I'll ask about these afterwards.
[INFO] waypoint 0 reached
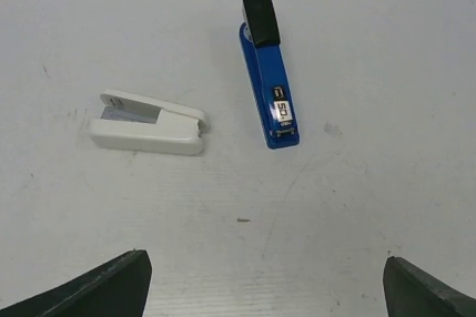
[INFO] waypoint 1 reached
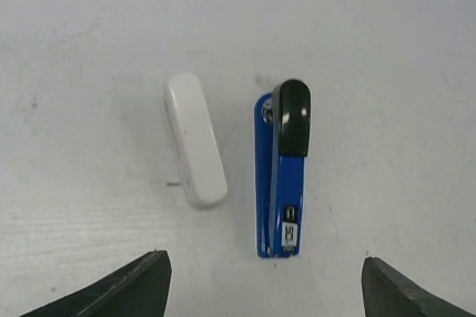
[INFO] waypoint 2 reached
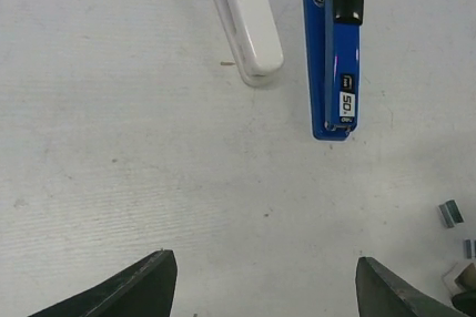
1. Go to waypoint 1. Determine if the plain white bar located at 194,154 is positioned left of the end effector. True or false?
True.
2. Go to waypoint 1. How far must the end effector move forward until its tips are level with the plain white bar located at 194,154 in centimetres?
16.4
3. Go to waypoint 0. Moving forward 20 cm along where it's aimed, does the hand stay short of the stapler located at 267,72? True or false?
True.
